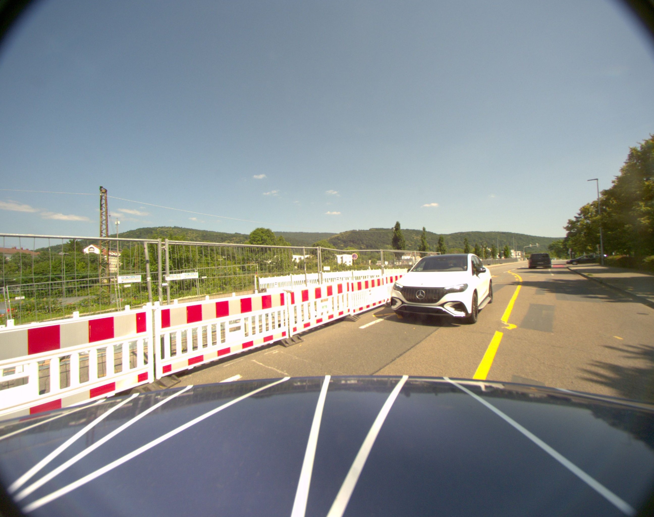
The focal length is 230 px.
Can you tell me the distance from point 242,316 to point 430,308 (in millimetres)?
4012

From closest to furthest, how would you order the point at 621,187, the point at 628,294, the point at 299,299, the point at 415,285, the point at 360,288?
the point at 299,299
the point at 415,285
the point at 360,288
the point at 628,294
the point at 621,187

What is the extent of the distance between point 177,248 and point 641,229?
33471 millimetres

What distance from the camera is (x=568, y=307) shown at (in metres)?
7.08

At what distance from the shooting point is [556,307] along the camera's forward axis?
23.4ft

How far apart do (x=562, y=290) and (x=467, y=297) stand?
9.21 m

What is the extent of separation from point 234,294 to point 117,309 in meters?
6.67

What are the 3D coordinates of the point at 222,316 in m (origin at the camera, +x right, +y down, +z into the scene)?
(-1.66, 0.87, 3.60)

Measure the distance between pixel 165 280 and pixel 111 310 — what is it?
11.0ft

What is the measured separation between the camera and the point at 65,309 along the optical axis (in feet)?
47.6

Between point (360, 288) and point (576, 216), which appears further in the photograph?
point (576, 216)

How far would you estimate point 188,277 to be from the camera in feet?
59.6

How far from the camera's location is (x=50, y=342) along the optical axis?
7.61ft

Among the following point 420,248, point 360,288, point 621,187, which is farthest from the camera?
point 420,248

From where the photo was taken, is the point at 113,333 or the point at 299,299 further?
the point at 299,299

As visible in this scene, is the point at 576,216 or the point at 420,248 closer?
the point at 420,248

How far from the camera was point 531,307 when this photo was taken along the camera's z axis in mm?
7263

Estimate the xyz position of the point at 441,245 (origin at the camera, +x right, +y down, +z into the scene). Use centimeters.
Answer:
(1785, -247, 3611)

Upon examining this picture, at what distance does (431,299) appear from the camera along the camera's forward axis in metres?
5.35

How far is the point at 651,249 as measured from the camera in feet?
61.5

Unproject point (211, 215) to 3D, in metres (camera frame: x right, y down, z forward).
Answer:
(-13.88, -5.34, 27.23)

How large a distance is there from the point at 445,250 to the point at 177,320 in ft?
126

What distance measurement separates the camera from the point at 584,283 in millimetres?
12471
